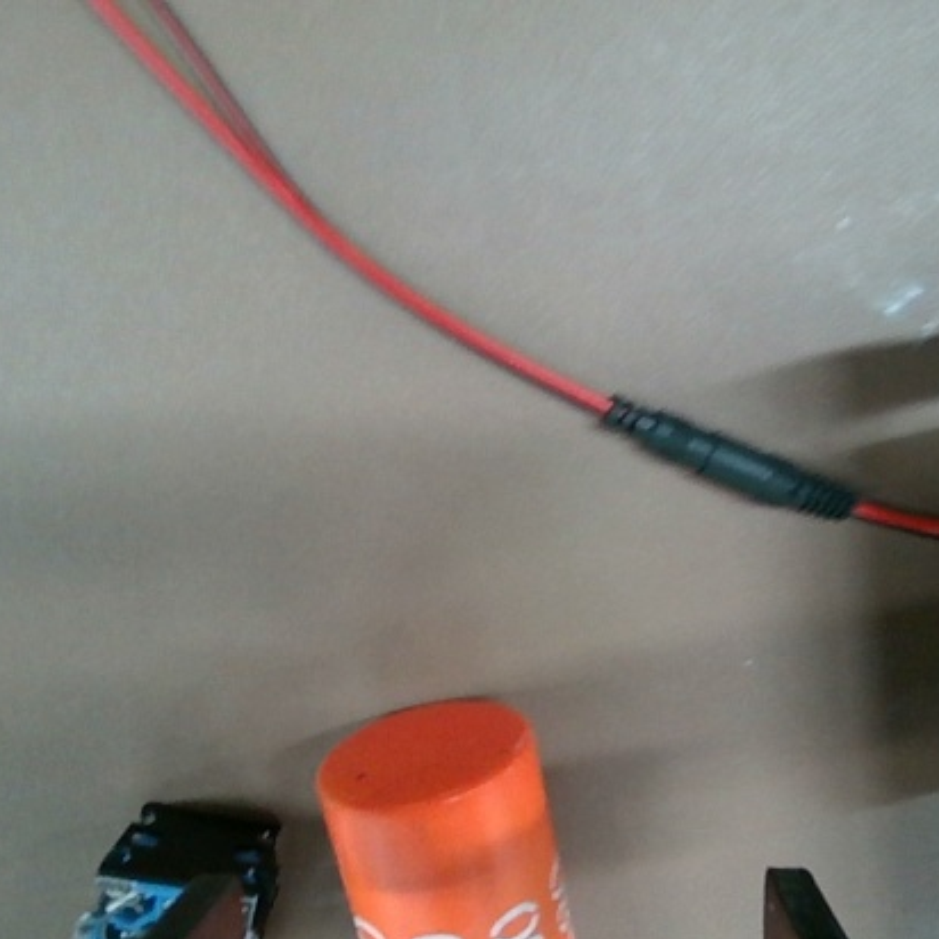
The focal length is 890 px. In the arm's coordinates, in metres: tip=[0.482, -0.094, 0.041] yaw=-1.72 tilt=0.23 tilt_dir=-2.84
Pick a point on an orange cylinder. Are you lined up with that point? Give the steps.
Orange cylinder: at (434, 803)
Going straight down, the gripper lands at: (507, 846)
Gap right in the image ≈ -0.014 m
Gap up in the image ≈ 0.012 m
Image right, in the arm's axes = (cos(yaw), sin(yaw)) = (cos(-1.72), sin(-1.72)) = (-0.149, -0.989)
Image up, in the arm's axes = (-sin(yaw), cos(yaw)) = (0.989, -0.149)
Move = gap right · image right + gap up · image up = -0.014 · (-0.149, -0.989) + 0.012 · (0.989, -0.149) = (0.014, 0.012) m
New position = tip + move = (0.482, -0.094) + (0.014, 0.012) = (0.496, -0.082) m
Length of the move = √(0.014² + 0.012²) = 0.018 m
Lined up (within 0.02 m)? 0.018 < 0.02, so yes
